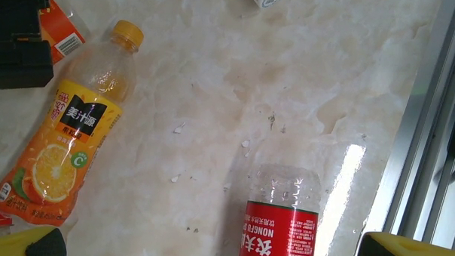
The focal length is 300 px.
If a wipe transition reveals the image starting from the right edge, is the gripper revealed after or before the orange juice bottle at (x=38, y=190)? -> before
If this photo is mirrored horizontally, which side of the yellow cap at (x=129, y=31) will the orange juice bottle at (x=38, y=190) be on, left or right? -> right
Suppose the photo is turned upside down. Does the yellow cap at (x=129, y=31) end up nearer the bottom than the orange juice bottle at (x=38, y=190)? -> yes
